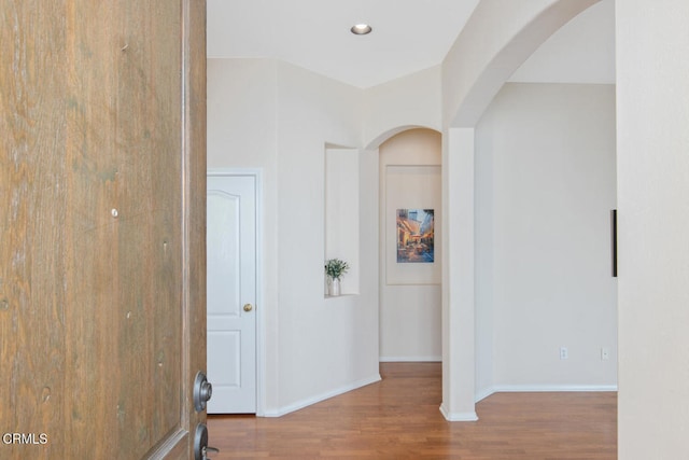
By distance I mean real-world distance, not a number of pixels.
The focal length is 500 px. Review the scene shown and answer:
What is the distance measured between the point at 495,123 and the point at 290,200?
6.91 feet

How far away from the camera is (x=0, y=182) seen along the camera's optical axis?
552 mm

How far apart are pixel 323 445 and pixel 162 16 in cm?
317

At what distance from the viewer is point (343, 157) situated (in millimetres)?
5031

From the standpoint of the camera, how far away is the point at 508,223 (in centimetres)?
476

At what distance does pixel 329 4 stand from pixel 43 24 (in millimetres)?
2905

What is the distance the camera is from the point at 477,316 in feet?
15.1

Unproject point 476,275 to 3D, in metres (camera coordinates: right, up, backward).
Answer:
(1.23, -0.42, -4.64)

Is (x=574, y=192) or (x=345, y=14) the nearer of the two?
(x=345, y=14)

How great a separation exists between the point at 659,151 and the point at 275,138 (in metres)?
3.24

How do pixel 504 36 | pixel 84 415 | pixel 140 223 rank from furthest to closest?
pixel 504 36 > pixel 140 223 > pixel 84 415

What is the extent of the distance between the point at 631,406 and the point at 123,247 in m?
1.49

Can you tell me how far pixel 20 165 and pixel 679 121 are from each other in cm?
143

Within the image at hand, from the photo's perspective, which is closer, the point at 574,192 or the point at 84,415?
the point at 84,415

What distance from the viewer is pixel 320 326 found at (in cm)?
455

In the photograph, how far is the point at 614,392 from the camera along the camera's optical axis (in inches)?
184

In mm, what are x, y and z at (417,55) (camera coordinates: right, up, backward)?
(606, 1454, -4148)

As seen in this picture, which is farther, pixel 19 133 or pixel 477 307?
pixel 477 307

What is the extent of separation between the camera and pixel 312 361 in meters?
4.46

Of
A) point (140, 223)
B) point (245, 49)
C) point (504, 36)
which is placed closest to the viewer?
point (140, 223)

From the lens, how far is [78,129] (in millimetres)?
689

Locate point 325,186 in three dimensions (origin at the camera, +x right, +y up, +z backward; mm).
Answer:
(-189, 431, -4984)

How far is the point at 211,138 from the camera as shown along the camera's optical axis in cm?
417
